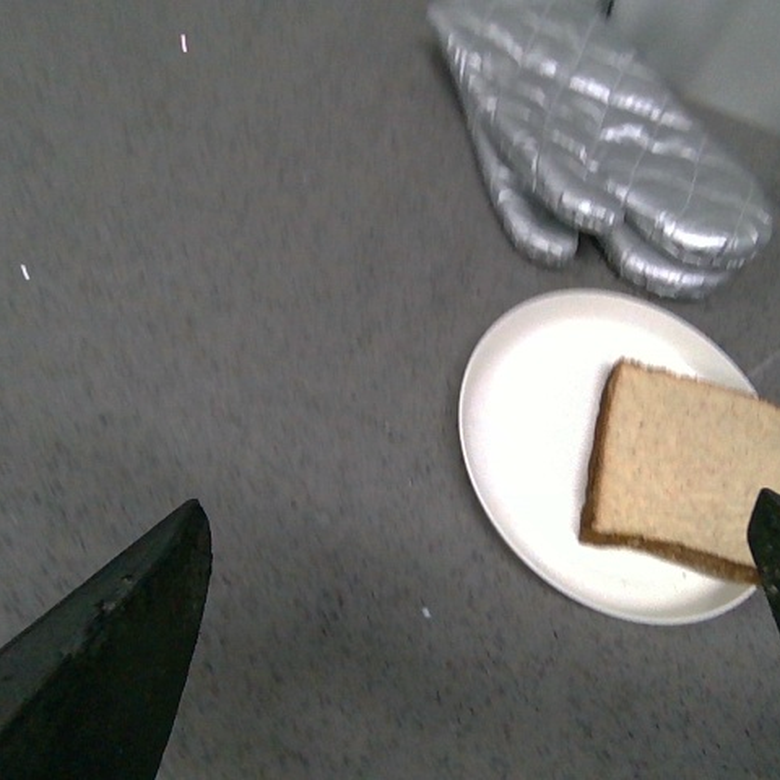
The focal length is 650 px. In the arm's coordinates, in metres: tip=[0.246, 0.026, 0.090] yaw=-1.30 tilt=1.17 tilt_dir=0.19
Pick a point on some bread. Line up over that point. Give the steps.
Bread: pixel (706, 472)
Going straight down, the gripper lands at: (328, 734)
Offset right in the picture: about 0.180 m
Offset up in the picture: about 0.123 m
Picture right, in the arm's axes = (cos(yaw), sin(yaw)) = (cos(-1.30), sin(-1.30)) = (0.267, -0.964)
Picture up, in the arm's axes = (-sin(yaw), cos(yaw)) = (0.964, 0.267)
Move = offset right * picture right + offset up * picture up = 0.180 * (0.267, -0.964) + 0.123 * (0.964, 0.267) = (0.167, -0.141) m
New position = tip + move = (0.246, 0.026) + (0.167, -0.141) = (0.413, -0.115) m
Length of the move = sqrt(0.167^2 + (-0.141)^2) = 0.219 m
Lined up already (within 0.02 m)? 0.219 >= 0.02, so no
